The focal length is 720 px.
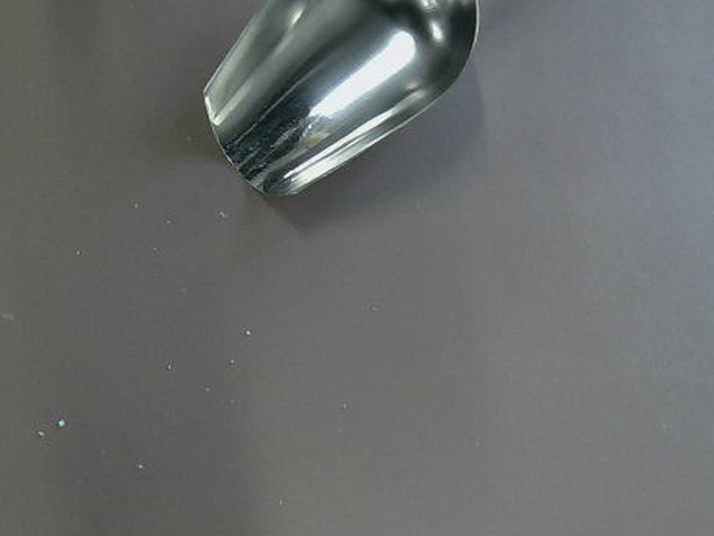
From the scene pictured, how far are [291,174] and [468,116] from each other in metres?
0.10

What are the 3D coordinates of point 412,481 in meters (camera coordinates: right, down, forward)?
(0.028, 0.108, 0.357)

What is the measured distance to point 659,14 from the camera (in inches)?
14.91

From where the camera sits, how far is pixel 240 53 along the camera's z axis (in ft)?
1.18

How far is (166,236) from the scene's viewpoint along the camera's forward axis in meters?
0.38

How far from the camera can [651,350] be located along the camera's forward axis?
358 millimetres

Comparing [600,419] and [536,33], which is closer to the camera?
[600,419]

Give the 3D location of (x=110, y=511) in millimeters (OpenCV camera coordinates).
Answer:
(-122, 121, 362)

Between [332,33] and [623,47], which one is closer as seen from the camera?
[332,33]

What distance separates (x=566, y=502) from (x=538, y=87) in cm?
21.6

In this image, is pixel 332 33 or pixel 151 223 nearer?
pixel 332 33

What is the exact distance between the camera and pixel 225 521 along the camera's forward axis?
1.178ft

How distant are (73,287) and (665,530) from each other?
32.5 cm

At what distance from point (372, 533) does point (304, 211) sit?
16.7 centimetres

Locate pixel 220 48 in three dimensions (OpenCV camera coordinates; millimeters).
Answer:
(-71, -115, 387)

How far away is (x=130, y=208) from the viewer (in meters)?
0.38

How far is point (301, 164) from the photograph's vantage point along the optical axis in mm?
361

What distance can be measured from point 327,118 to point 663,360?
0.21 metres

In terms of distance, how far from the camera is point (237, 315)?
1.216 ft

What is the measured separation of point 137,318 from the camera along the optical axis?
372 millimetres

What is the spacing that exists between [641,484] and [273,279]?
0.707 ft
